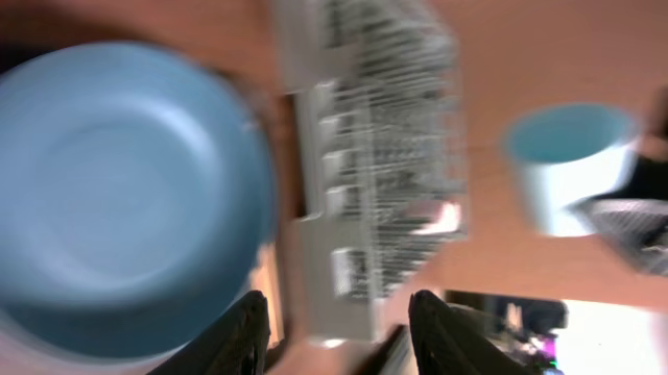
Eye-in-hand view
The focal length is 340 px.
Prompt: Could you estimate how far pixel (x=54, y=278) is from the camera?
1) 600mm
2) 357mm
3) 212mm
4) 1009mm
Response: 3

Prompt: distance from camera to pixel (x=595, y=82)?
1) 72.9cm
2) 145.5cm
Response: 1

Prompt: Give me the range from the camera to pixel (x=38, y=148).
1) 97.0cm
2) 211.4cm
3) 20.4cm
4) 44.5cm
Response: 3

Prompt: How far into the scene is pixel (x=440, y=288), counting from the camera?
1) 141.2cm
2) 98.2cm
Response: 2

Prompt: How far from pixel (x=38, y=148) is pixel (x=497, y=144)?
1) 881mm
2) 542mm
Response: 1

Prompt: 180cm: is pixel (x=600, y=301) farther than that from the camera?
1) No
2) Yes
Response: 1

